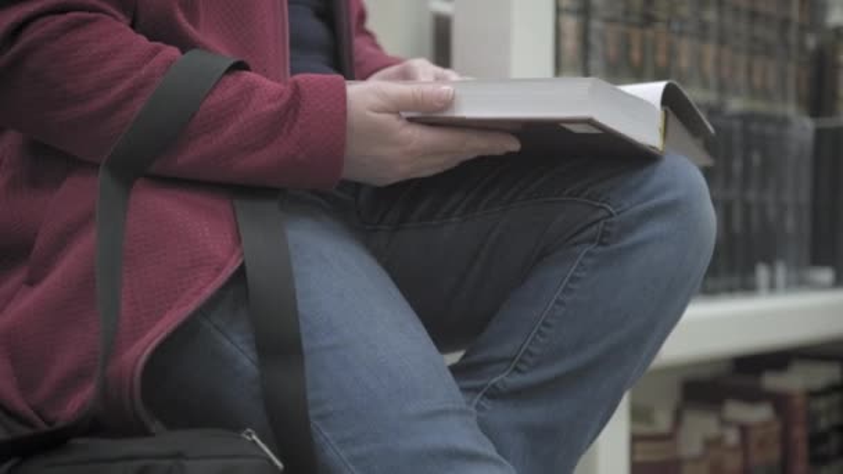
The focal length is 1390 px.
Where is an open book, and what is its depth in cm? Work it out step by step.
Pixel: (583, 117)
Endpoints: (405, 114), (713, 130)
Size in the image = sqrt((713 - 405)^2 + (130 - 114)^2) = 308 px
Actual size: about 29.0 cm
Distance = focal length * actual size / size in the image = 1390 * 29.0 / 308 = 130.9 cm
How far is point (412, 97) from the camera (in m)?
1.300
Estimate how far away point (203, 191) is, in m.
1.289
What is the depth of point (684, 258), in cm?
138.0
